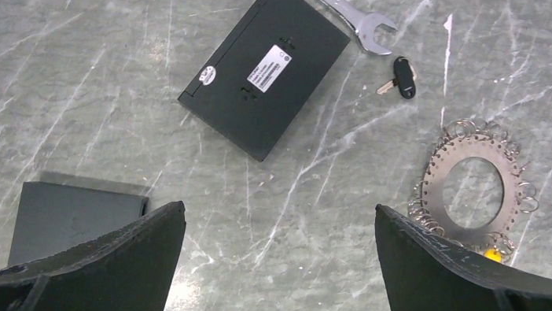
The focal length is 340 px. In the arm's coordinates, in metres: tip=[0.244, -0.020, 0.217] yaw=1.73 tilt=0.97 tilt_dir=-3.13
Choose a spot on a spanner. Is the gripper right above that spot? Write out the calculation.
Spanner: pixel (363, 22)
Spot straight below the gripper: (243, 200)
Offset right in the image: about 0.127 m
Offset up in the image: about 0.197 m
Image right, in the arm's axes = (cos(yaw), sin(yaw)) = (cos(1.73), sin(1.73)) = (-0.159, 0.987)
Image up, in the arm's axes = (-sin(yaw), cos(yaw)) = (-0.987, -0.159)
Move = offset right * image right + offset up * image up = 0.127 * (-0.159, 0.987) + 0.197 * (-0.987, -0.159) = (-0.215, 0.094) m
New position = tip + move = (0.244, -0.020) + (-0.215, 0.094) = (0.029, 0.074) m
Length of the move = sqrt((-0.215)^2 + 0.094^2) = 0.235 m
Lined up (within 0.02 m)? 0.235 >= 0.02, so no
